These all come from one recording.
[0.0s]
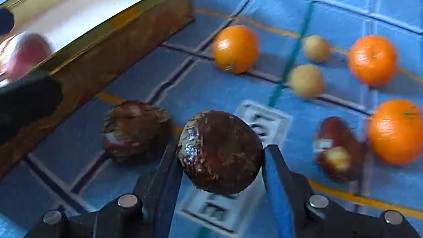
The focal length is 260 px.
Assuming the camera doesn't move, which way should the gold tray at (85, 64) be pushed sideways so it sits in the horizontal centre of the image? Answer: Right.
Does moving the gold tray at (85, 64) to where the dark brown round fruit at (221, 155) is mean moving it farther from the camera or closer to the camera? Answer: Closer.
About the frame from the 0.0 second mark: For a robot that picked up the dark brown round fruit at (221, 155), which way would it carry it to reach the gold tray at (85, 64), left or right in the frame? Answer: Left.
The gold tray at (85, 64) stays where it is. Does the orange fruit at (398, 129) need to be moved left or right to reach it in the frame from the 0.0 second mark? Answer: Left.
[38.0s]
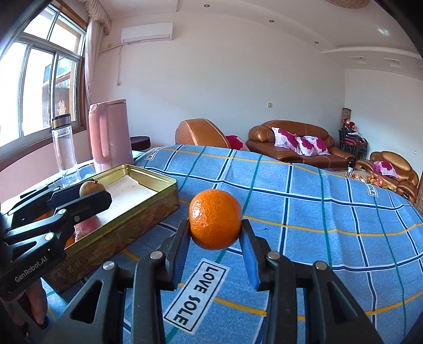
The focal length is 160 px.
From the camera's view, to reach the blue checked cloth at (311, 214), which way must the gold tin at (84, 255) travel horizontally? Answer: Right.
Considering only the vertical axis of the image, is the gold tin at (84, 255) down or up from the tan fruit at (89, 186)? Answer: Down.
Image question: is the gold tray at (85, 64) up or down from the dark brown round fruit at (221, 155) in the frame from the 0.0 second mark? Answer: Up.
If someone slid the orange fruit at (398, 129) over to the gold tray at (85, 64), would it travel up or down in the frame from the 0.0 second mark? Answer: Up.
